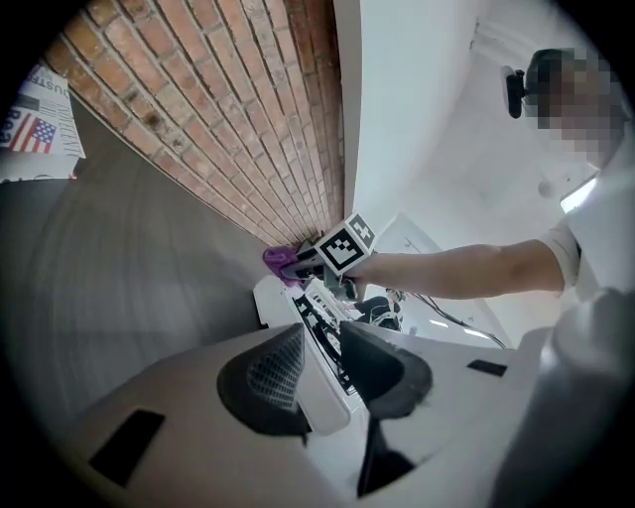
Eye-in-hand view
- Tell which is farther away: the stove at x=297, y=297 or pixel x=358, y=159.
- It's pixel x=358, y=159.
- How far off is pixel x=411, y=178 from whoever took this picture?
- Looks like 68.3 inches.
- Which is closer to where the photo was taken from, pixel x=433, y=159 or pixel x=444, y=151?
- Pixel x=444, y=151.
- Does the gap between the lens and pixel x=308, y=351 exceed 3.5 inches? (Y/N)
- Y
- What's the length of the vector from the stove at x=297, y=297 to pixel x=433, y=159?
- About 102.3 inches.
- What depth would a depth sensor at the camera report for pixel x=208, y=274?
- It's roughly 10.0 inches from the lens.
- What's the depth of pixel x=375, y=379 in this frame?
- That's 2.5 inches.
